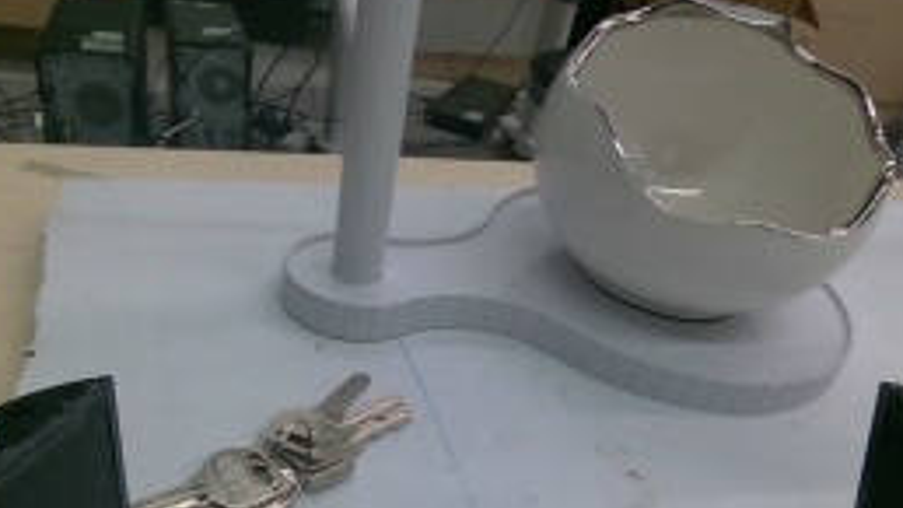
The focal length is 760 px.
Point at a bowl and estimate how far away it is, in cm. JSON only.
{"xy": [719, 166], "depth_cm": 35.2}
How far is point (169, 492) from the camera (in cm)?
21.5
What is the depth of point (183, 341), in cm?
27.3
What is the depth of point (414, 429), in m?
0.257
